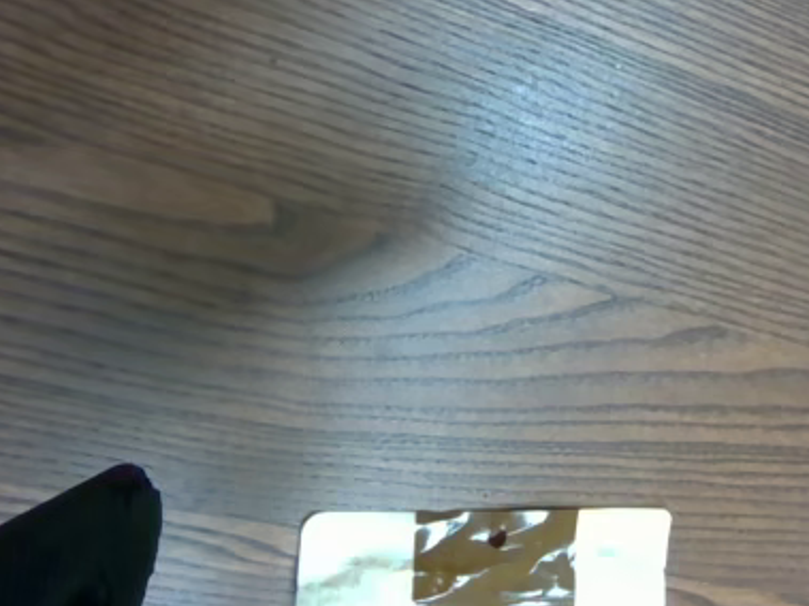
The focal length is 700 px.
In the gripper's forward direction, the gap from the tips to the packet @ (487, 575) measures 13.5 cm.
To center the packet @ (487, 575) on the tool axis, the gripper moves 0.9 cm to the left and 17.8 cm down.
